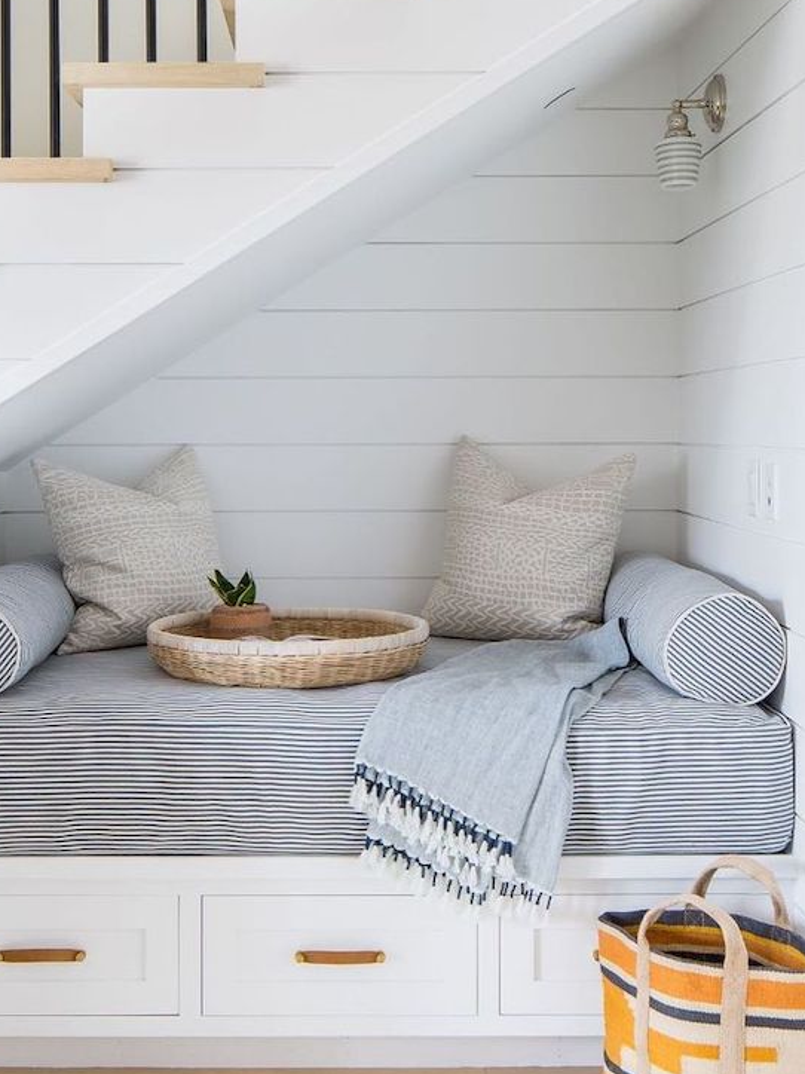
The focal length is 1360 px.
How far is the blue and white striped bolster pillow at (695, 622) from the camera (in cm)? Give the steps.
Edge pixels: (606, 589), (783, 678)
Real size ≈ 33.3 cm
Size in the image = √((783 − 606)² + (678 − 589)²) = 198 px
Distance = focal length × real size / size in the image = 1360 × 33.3 / 198 = 228.7 cm
